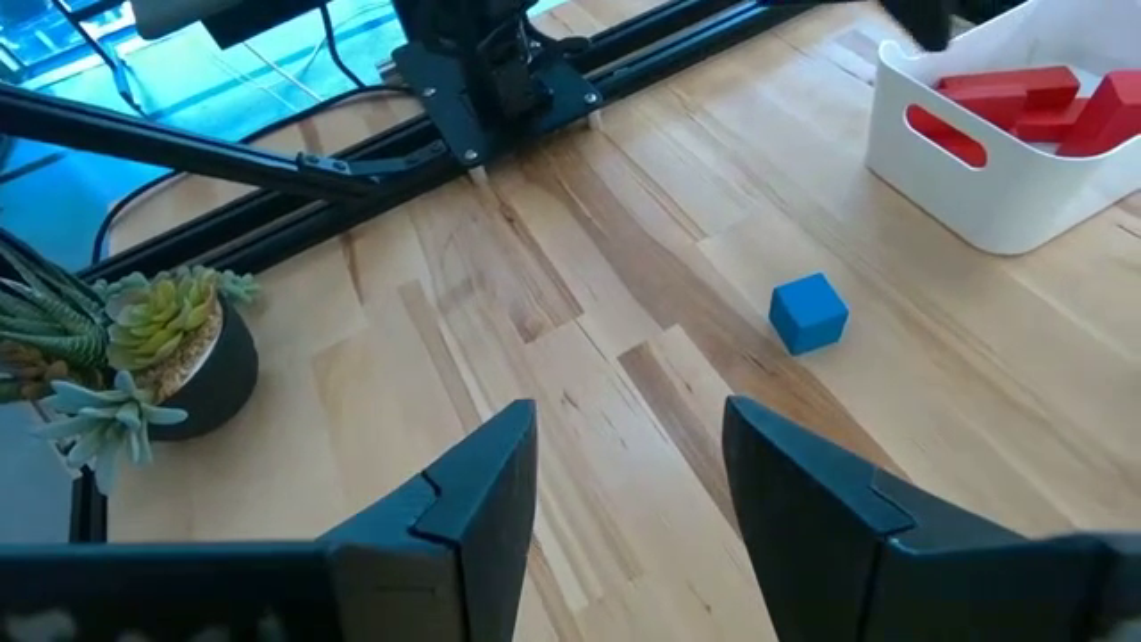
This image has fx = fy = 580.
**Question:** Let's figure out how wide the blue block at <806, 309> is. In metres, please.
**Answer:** 0.039 metres

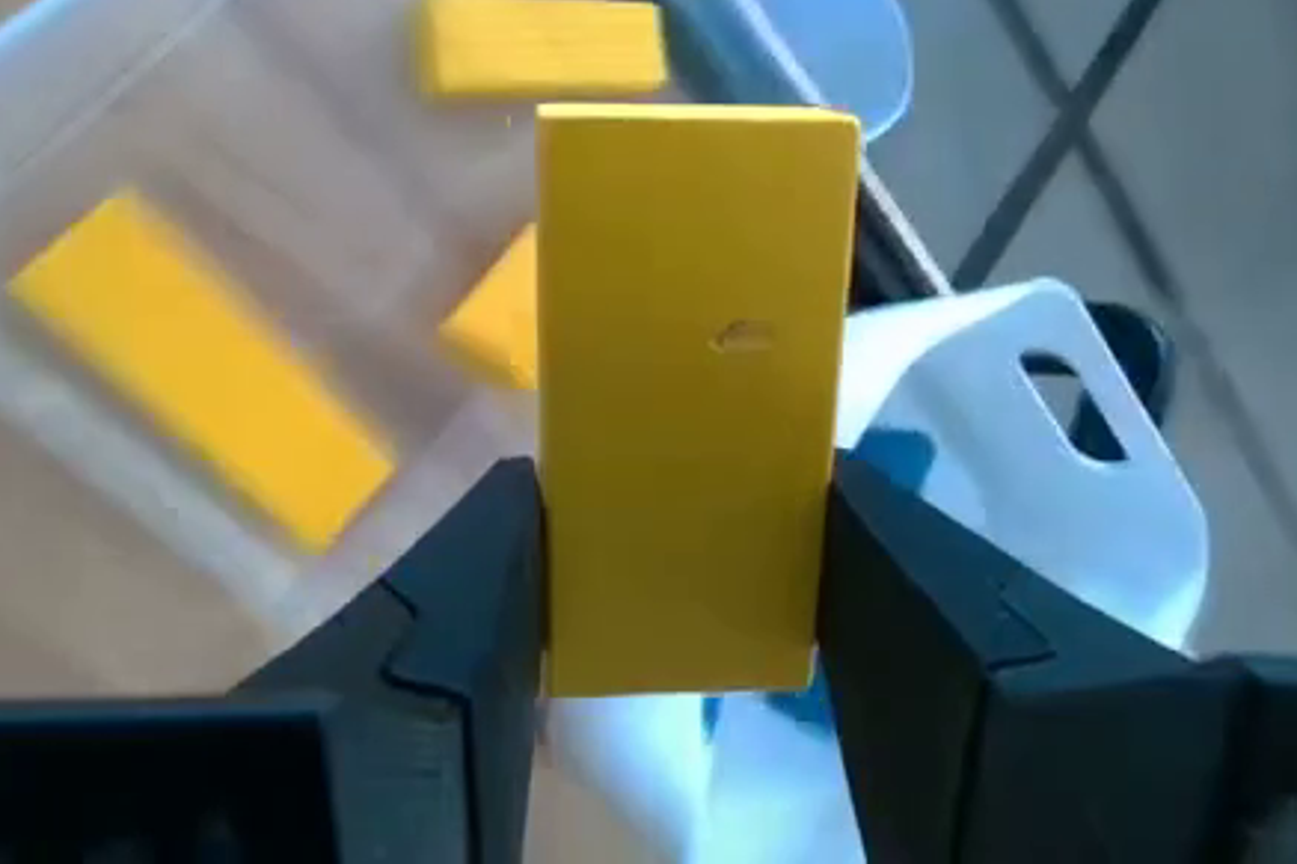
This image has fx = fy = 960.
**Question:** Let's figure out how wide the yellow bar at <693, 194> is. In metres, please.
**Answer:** 0.026 metres

